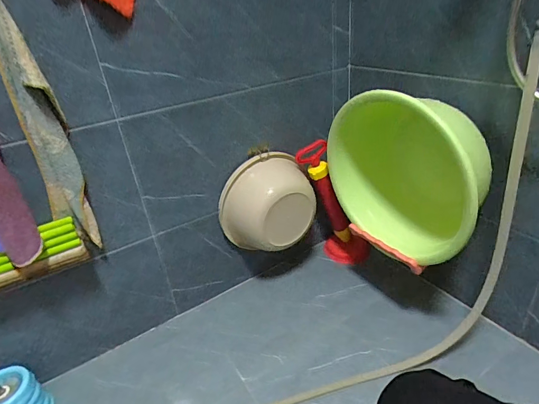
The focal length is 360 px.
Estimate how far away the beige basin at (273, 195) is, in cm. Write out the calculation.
Endpoints: (268, 151), (268, 252)
Actual size ≈ 27.4 cm
Size in the image = 252 − 151 = 101 px
Distance = focal length × actual size / size in the image = 360 × 27.4 / 101 = 97.7 cm
